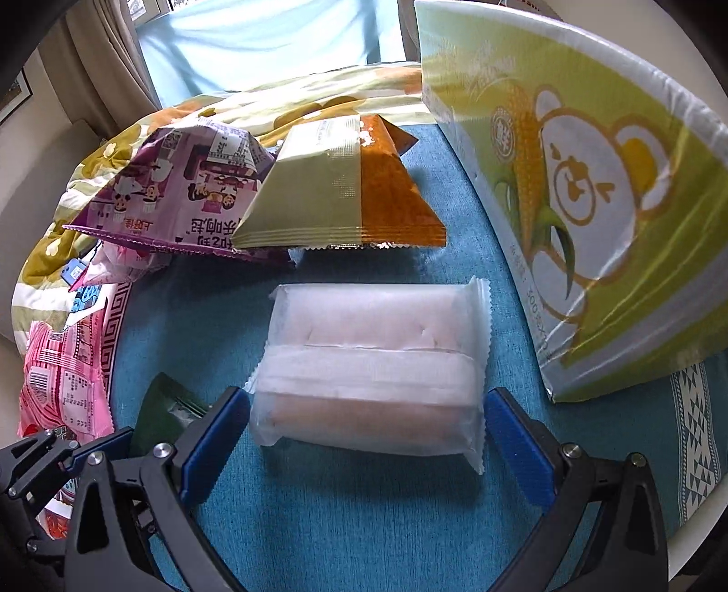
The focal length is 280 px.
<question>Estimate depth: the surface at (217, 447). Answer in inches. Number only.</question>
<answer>3.0</answer>
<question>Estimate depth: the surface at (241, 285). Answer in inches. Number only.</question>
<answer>6.0</answer>
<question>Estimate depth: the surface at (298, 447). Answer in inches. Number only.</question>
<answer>4.3</answer>
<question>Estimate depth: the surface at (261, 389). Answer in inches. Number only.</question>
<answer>3.6</answer>
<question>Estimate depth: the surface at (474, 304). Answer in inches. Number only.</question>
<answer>3.9</answer>
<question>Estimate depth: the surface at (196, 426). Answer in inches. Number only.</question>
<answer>2.9</answer>
